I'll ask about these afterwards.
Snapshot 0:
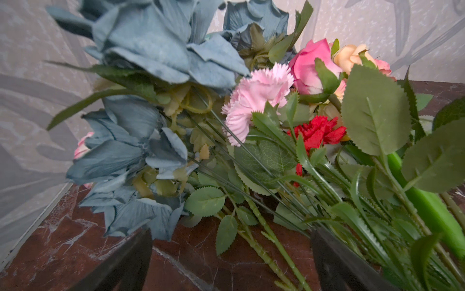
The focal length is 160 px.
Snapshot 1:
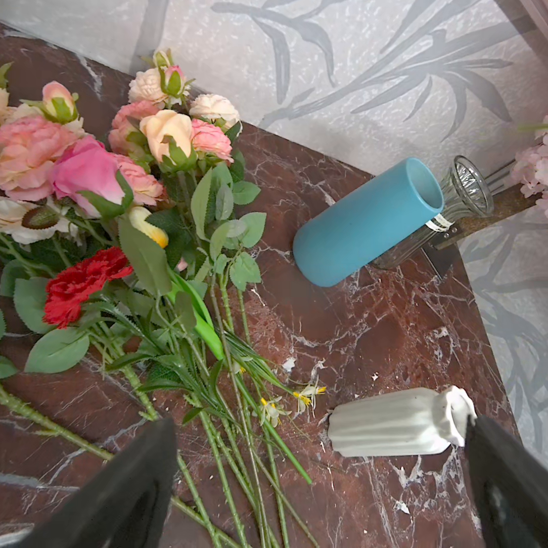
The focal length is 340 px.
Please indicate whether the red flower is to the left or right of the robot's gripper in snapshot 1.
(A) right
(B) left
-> (B) left
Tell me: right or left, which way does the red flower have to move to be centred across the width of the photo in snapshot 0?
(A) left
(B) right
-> (A) left
